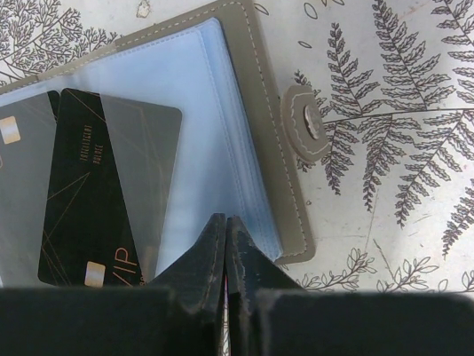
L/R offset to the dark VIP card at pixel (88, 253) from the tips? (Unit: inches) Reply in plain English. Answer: The side-to-side move that centers the gripper on the dark VIP card at pixel (88, 253) is 2.3 in left.
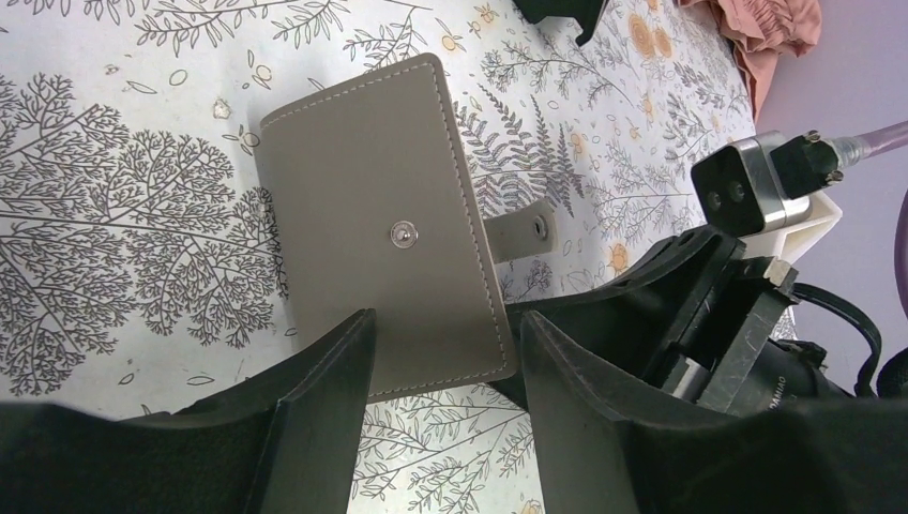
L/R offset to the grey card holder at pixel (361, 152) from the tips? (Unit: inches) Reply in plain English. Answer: The side-to-side move that centers the gripper on the grey card holder is 1.1 in left.
